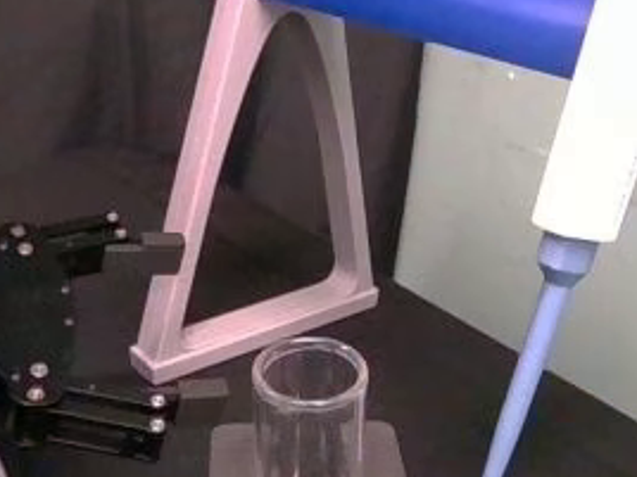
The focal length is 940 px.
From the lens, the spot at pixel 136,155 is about 83.1 centimeters away.
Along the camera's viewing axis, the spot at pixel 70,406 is 32.7 centimeters out.
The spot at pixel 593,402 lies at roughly 54.6 centimeters from the camera.
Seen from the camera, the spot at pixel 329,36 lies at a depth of 50.2 centimeters.
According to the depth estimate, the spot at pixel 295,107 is 96.4 centimeters from the camera.
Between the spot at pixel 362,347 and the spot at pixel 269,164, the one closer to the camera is the spot at pixel 362,347.
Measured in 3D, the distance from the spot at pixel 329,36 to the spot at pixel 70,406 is 26.0 centimeters.
